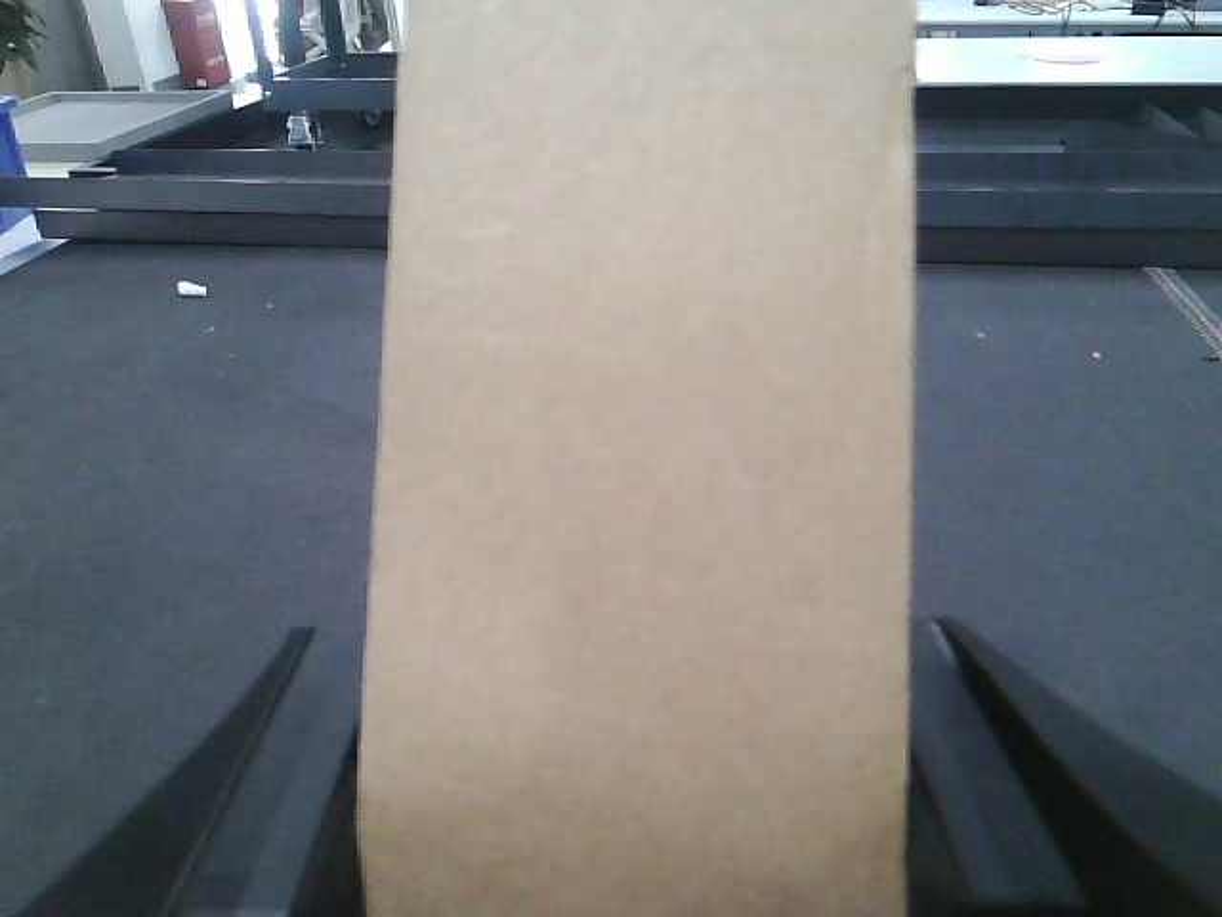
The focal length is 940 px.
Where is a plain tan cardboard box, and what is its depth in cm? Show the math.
Pixel: (638, 476)
Endpoints: (379, 454), (912, 462)
Size in pixels = √((912 − 379)² + (462 − 454)²) = 533 px
Real size ≈ 4.7 cm
Depth = focal length × real size ÷ size in pixels = 940 × 4.7 ÷ 533 = 8.3 cm
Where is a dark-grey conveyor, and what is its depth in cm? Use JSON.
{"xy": [172, 461], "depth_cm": 73.7}
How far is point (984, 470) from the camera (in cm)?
68.1
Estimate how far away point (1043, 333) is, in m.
0.860
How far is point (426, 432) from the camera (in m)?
0.084
